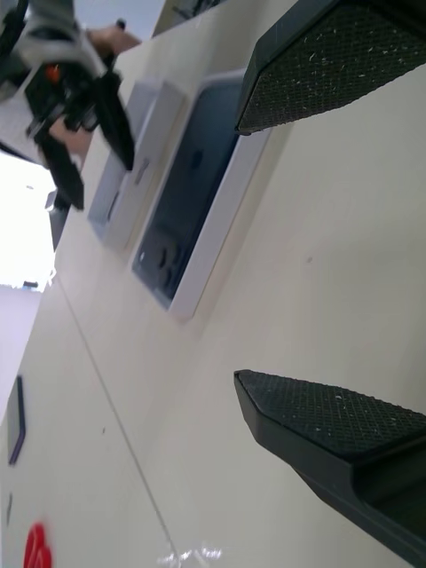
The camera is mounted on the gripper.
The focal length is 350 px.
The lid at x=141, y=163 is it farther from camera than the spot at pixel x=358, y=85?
Yes
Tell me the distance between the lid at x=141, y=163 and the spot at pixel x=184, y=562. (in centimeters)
33.8
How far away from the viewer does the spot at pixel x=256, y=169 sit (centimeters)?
23.1
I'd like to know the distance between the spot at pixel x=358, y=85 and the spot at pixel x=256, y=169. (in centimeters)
15.7
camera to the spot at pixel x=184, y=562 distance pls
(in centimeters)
21.1
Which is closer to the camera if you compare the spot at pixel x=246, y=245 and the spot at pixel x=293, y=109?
spot at pixel x=293, y=109
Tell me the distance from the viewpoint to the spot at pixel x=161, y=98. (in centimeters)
34.7
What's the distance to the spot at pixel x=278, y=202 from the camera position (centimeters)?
20.8
